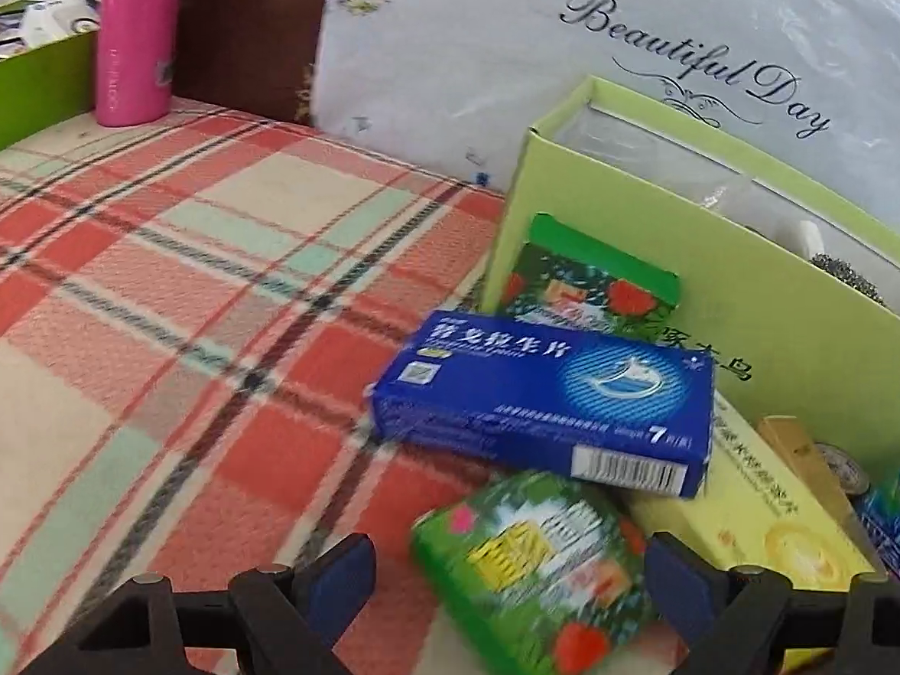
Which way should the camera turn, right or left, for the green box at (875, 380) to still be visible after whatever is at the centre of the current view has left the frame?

Right.

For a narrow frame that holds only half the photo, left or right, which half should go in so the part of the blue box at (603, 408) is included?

Right.

